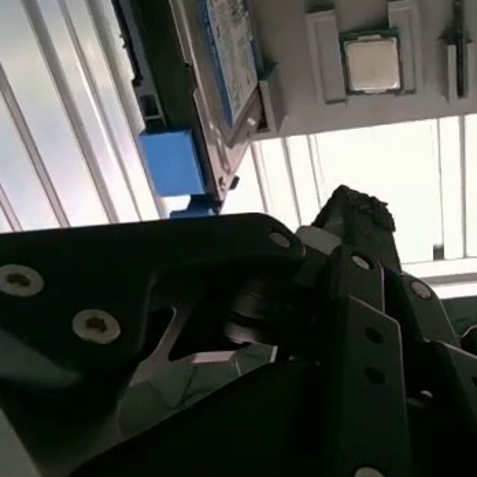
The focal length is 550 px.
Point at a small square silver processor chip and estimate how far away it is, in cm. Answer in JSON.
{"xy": [370, 54], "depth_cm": 32.1}
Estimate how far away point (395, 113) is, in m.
0.347
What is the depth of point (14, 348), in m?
0.066
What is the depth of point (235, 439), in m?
0.071
